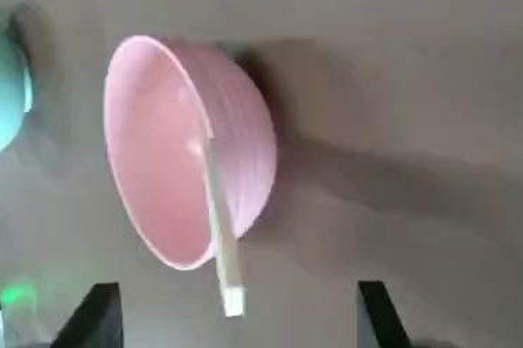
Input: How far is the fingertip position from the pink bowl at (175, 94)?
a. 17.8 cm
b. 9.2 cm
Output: a.
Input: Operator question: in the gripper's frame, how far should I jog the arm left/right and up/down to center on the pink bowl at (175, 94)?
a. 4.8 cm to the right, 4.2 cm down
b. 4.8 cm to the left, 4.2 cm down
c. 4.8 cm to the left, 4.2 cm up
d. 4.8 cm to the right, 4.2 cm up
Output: c.
